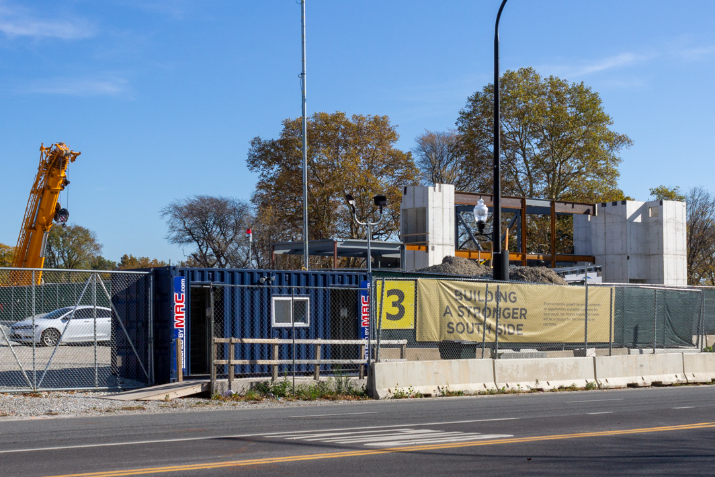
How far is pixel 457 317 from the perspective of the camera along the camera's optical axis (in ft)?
71.4

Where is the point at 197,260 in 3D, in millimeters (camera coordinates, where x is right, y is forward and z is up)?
(-13165, 70481, -1782)

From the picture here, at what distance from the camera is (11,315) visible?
783 inches

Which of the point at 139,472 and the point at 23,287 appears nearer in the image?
the point at 139,472

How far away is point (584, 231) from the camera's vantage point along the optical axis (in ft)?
175

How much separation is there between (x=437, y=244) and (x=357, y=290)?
2172cm

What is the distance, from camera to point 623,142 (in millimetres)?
59330

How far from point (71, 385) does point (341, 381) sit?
5924mm

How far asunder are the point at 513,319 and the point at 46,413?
490 inches

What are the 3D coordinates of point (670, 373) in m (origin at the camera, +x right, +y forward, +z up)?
(8.80, 23.77, -3.77)

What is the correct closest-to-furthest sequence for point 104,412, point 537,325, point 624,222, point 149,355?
point 104,412 < point 149,355 < point 537,325 < point 624,222

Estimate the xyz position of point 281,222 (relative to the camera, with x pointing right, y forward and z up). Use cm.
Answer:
(-541, 6063, 114)

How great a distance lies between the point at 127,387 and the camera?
18.9 meters

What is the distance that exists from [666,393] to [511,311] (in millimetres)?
4426

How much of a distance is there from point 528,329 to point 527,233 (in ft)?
131

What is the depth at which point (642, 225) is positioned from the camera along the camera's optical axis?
169 ft

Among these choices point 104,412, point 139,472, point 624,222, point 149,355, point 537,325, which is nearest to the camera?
point 139,472

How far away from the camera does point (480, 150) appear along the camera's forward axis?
2362 inches

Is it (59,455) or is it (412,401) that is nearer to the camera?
(59,455)

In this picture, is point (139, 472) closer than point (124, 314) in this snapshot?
Yes

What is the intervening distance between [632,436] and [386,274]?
1193 cm

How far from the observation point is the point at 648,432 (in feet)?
39.6

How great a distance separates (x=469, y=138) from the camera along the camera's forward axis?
60034mm
